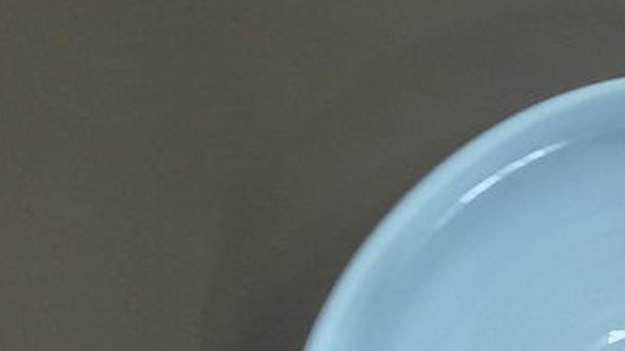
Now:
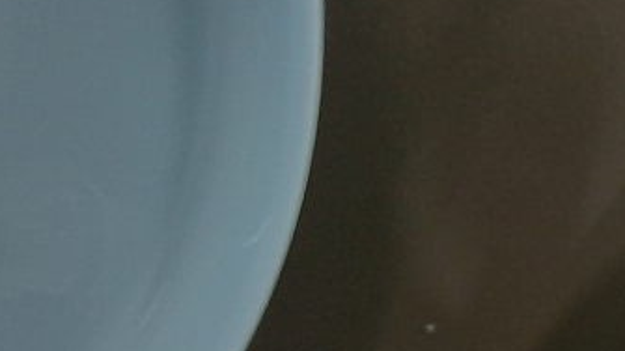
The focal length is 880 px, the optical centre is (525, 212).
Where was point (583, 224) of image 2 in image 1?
out of view
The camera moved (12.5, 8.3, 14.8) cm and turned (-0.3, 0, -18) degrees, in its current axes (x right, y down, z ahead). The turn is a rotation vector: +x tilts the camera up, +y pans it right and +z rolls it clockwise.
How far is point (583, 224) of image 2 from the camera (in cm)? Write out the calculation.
Same point in image 1: out of view, so can't triangulate
Depth by eye ~ 14.4 cm
